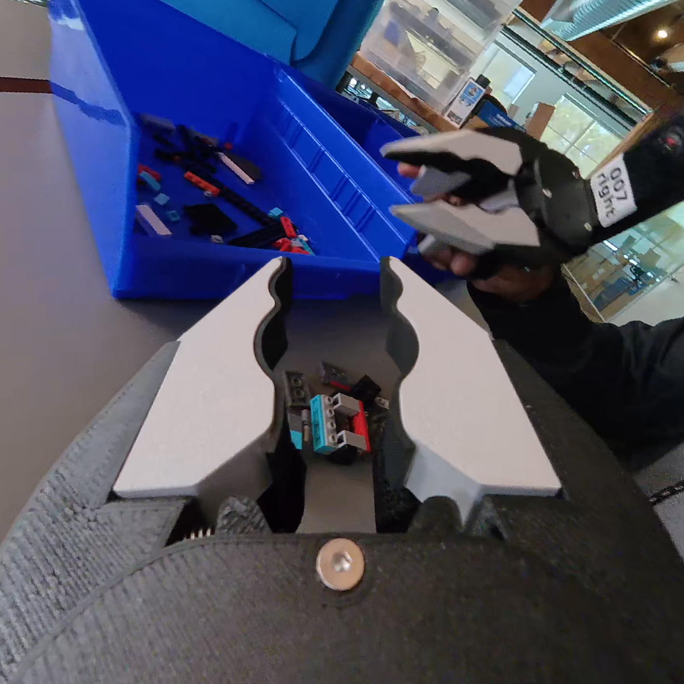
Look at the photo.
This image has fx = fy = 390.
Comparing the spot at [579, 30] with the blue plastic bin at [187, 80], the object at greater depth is the spot at [579, 30].
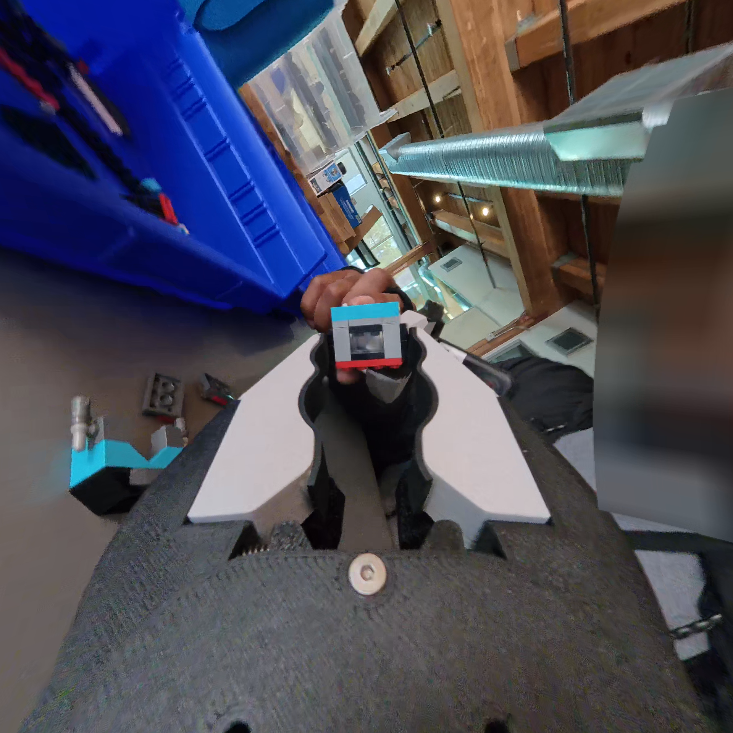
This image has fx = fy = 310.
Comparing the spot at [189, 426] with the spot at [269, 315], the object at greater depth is the spot at [269, 315].
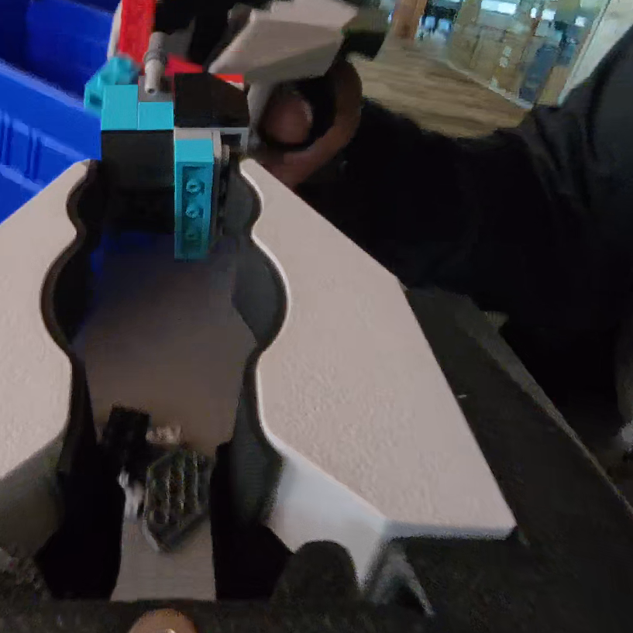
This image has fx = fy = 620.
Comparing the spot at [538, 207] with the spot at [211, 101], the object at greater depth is the spot at [538, 207].
